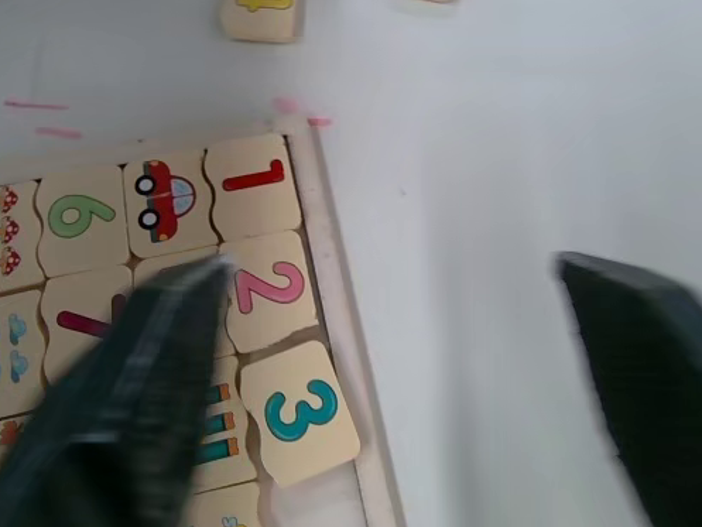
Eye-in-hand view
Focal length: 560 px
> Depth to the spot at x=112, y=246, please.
172 mm
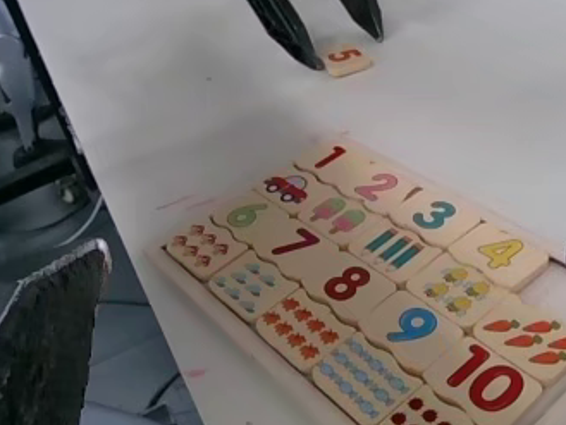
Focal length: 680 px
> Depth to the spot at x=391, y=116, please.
392 mm
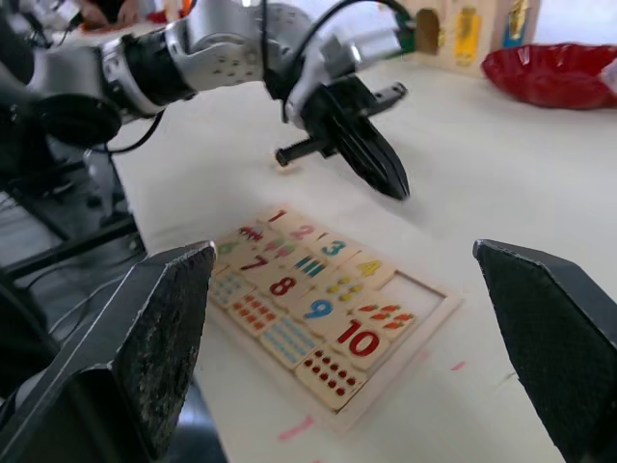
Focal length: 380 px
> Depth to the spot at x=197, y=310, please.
88 mm
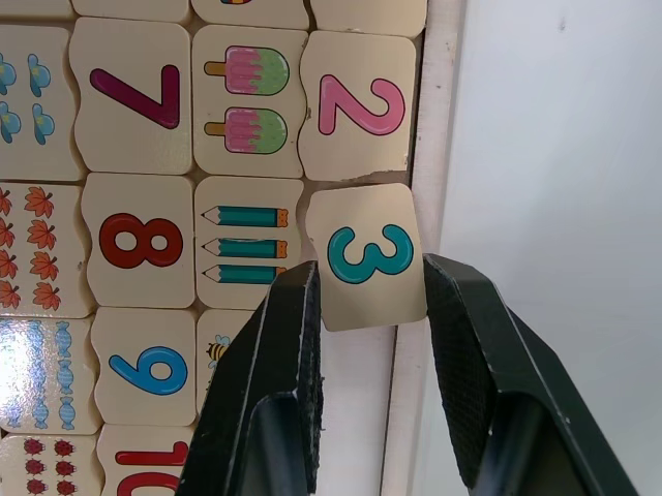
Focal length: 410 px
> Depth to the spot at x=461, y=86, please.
101 mm
